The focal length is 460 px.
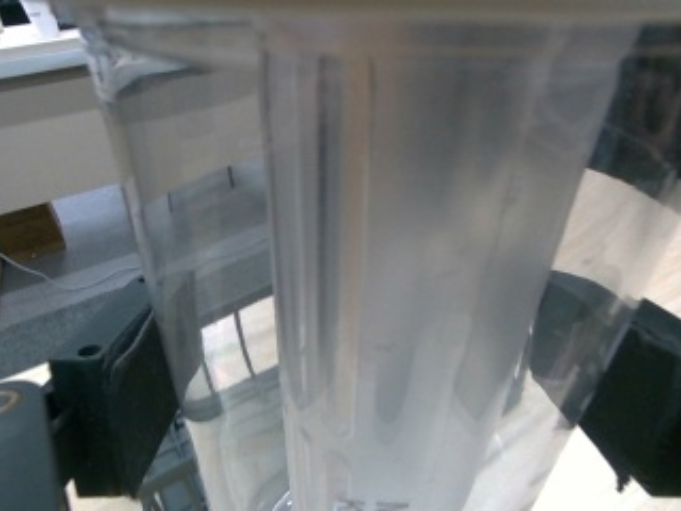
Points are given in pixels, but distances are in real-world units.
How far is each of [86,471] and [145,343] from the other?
21mm

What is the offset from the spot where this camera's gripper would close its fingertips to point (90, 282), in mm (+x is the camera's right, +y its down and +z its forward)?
(-854, 83, 1424)

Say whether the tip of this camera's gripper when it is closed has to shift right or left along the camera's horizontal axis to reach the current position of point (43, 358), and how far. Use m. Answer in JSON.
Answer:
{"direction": "left", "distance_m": 0.833}

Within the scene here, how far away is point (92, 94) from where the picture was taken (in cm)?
125.7

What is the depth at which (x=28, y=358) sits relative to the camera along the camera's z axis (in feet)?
4.126

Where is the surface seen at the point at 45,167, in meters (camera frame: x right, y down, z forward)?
(-0.844, -0.253, 1.293)

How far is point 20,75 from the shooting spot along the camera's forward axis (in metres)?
1.149

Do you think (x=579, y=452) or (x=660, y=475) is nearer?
(x=660, y=475)

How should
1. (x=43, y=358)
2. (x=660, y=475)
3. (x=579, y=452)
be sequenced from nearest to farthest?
1. (x=660, y=475)
2. (x=579, y=452)
3. (x=43, y=358)

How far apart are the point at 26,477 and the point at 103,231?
1.997 metres

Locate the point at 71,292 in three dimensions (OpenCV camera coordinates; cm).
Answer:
(-89.1, 12.3, 149.8)

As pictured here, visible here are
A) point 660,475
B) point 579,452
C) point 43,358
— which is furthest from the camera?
point 43,358

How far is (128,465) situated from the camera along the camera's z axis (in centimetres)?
7.1

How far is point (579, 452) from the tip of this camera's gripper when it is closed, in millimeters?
242

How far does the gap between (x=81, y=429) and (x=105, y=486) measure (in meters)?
0.011

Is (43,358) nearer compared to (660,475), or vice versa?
(660,475)

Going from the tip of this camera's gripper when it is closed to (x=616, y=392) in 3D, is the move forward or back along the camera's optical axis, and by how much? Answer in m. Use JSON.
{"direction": "back", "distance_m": 0.035}

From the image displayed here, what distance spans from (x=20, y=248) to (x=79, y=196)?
491 mm

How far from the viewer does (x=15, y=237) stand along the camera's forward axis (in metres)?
1.624

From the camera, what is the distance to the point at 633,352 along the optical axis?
2.95 inches

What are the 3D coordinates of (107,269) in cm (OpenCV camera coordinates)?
(-81.8, 4.9, 159.6)

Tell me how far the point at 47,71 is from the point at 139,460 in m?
1.403

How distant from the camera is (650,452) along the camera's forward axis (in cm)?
7.2

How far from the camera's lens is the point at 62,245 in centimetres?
174.0

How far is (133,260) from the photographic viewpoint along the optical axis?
64.51 inches
